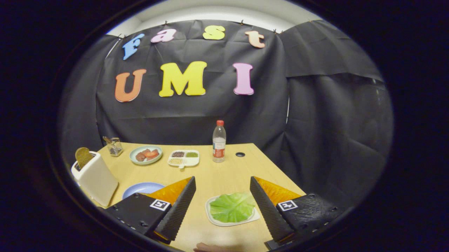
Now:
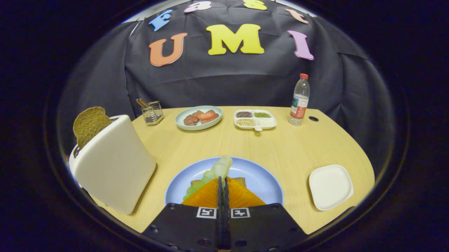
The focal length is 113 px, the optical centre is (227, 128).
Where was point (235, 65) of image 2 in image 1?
[180, 107]
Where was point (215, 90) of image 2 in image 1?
[163, 130]
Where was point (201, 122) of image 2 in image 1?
[147, 159]
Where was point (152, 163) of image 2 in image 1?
[116, 182]
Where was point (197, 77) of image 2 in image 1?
[149, 117]
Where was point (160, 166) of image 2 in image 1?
[120, 184]
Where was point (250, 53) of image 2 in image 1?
[193, 95]
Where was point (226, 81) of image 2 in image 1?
[171, 122]
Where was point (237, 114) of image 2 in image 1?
[172, 154]
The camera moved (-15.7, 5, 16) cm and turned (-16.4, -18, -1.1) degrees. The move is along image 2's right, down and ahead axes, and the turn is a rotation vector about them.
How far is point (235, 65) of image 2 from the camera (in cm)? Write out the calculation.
Same point in image 1: (180, 107)
Lens distortion: too large to triangulate
Estimated depth ~ 59.2 cm
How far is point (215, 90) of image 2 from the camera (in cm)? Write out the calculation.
Same point in image 1: (163, 130)
Lens distortion: too large to triangulate
Estimated depth ~ 68.0 cm
